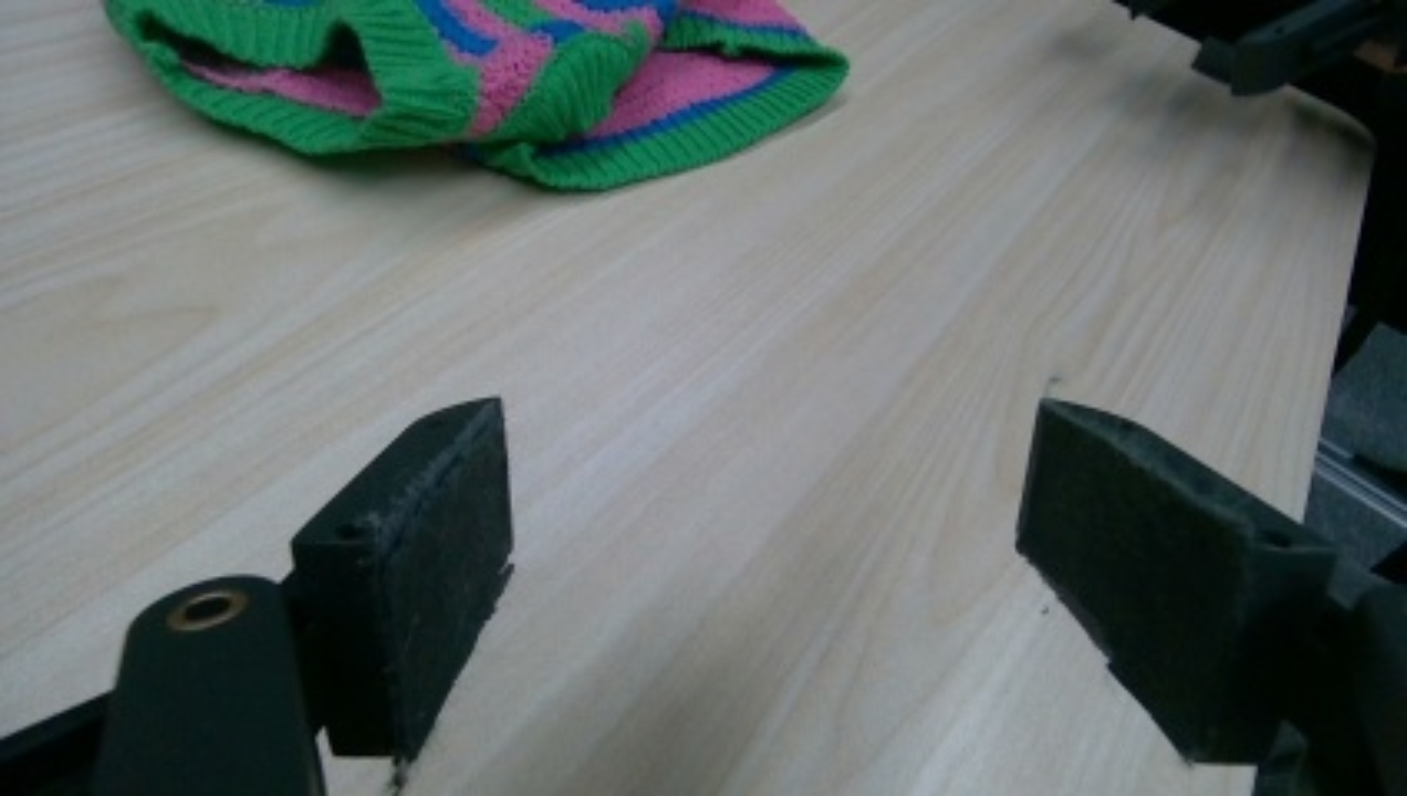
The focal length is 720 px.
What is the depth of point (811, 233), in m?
0.226
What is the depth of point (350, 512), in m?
0.068
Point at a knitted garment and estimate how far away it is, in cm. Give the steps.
Position in the image: (589, 91)
Opposite edges: (177, 94), (831, 94)
Apparent size = 831 - 177 = 654 px
Actual size ≈ 20.7 cm
Depth = focal length * actual size / apparent size = 720 * 20.7 / 654 = 22.8 cm
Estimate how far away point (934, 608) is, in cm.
15.8
